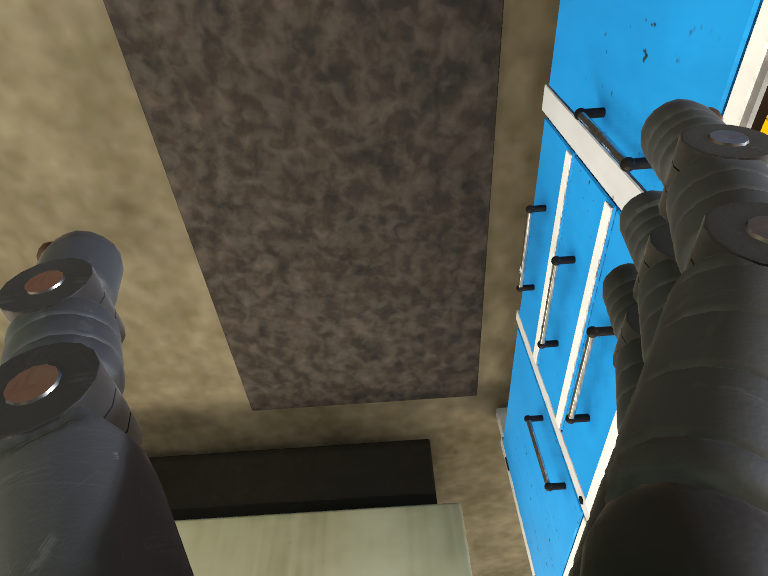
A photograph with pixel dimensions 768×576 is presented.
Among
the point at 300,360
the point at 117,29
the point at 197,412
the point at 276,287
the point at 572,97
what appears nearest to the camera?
the point at 572,97

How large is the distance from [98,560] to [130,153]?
1.418m

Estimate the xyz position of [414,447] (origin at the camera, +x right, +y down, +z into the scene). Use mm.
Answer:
(122, 640, 2039)

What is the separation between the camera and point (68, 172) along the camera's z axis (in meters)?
1.314

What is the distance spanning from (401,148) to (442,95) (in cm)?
16.2

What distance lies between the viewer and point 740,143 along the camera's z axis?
0.303 ft

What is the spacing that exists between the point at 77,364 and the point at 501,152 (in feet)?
4.355

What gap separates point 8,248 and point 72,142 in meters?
0.430

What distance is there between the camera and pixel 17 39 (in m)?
1.118

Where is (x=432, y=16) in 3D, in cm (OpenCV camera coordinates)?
(10.6, -59.2, 110.9)

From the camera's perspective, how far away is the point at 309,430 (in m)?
2.017

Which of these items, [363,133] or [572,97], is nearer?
[572,97]

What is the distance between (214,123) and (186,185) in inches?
7.74

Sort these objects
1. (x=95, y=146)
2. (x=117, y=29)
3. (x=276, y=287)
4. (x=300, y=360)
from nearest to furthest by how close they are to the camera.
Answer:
(x=117, y=29), (x=95, y=146), (x=276, y=287), (x=300, y=360)

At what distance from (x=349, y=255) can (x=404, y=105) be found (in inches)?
18.17

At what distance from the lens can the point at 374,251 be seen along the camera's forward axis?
4.881ft

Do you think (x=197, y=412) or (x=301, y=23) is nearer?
(x=301, y=23)

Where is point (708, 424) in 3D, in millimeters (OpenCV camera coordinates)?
(30, 13, 47)

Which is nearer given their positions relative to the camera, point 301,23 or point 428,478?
point 301,23

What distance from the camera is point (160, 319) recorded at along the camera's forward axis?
163.4 centimetres

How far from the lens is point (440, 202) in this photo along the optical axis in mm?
1394

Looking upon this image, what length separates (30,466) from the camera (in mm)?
72

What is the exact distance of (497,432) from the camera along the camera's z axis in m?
2.062
